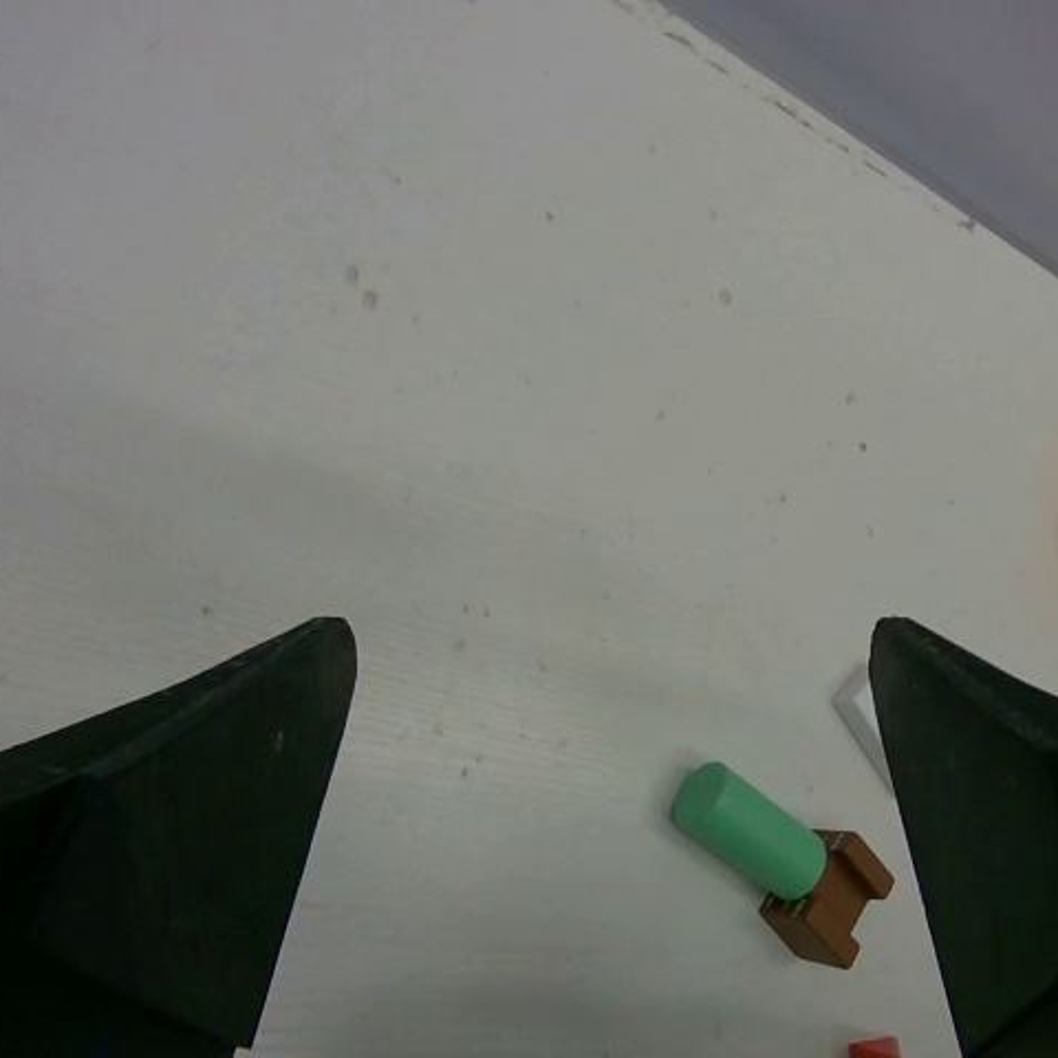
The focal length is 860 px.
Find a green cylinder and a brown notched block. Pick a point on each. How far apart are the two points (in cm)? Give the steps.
Green cylinder: at (721, 814), depth ≈ 32.3 cm
Brown notched block: at (816, 924), depth ≈ 33.1 cm
Gap in the image plane ≈ 5.9 cm
Depth gap = 33.1 − 32.3 = 0.8 cm
Distance = √(gap in the image plane² + depth gap²) = √(5.9² + 0.8²) = 6.0 cm
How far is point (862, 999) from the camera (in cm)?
37.0
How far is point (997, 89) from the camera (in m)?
0.533
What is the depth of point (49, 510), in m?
0.253
